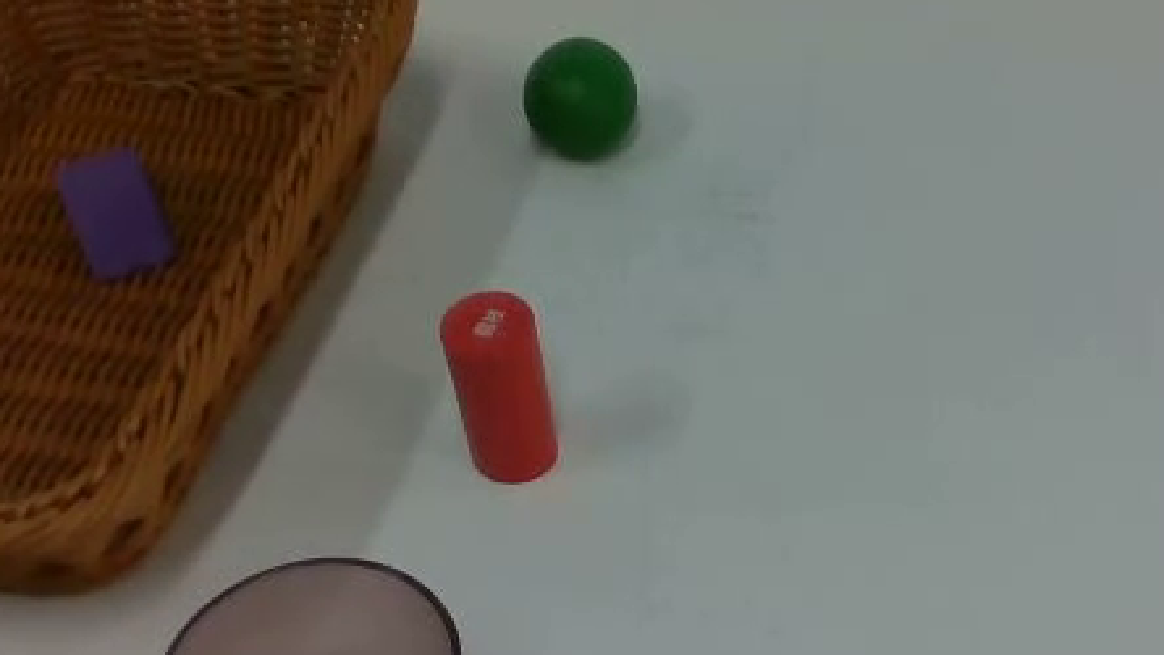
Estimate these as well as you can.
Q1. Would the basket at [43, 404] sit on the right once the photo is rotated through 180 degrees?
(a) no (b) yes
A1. b

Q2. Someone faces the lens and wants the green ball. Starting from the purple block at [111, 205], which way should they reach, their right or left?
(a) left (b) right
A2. a

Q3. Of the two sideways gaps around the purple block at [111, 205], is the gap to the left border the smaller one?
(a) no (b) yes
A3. b

